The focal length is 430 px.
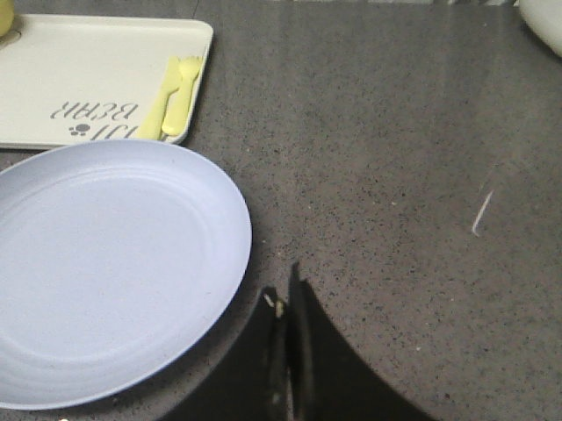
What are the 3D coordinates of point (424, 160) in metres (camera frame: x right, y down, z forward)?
(0.140, -0.039, 0.415)

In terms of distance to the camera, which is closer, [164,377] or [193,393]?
[193,393]

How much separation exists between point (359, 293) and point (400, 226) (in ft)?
0.248

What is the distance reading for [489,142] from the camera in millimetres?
435

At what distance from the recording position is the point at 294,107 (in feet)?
1.532

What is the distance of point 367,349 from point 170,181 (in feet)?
0.685

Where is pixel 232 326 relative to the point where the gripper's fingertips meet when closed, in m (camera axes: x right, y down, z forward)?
(-0.034, 0.055, 0.180)

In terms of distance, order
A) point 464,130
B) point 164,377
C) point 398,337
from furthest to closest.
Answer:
point 464,130, point 398,337, point 164,377

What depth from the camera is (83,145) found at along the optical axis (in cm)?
37.2

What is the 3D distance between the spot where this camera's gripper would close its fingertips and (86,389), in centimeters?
19.3

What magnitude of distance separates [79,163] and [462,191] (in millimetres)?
336

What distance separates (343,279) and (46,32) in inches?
19.76

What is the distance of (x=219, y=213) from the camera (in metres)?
0.346

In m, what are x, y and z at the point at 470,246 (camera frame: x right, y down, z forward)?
(0.152, 0.037, 0.345)

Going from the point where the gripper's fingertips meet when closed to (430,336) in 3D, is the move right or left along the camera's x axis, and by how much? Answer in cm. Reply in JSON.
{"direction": "right", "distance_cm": 10.0}

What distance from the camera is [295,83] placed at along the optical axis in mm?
499

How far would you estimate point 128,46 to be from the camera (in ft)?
1.779

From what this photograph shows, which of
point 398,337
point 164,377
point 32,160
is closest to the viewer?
point 164,377

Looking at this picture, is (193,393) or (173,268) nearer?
(193,393)

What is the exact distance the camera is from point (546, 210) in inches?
14.70

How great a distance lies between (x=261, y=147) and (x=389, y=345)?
218 millimetres

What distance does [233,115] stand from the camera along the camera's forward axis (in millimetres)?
454

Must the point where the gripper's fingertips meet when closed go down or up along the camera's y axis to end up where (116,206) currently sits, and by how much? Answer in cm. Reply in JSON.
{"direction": "up", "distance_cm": 2.7}

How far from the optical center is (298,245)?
343 mm

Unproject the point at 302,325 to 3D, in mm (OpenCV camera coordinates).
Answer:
(5, 26, 90)

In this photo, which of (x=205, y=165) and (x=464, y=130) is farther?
(x=464, y=130)

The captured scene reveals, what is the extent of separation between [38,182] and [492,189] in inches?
15.40
